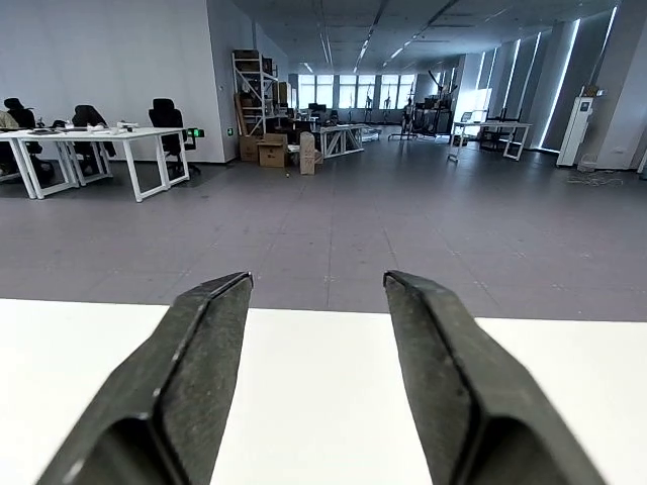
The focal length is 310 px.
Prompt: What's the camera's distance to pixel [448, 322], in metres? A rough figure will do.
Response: 0.06 metres

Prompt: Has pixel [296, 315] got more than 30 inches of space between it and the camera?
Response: nope

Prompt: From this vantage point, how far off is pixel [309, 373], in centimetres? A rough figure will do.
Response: 37 centimetres

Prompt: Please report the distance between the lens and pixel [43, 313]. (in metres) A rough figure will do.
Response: 0.47 metres

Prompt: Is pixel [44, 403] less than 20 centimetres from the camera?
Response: nope

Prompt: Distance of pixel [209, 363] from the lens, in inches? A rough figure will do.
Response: 3 inches

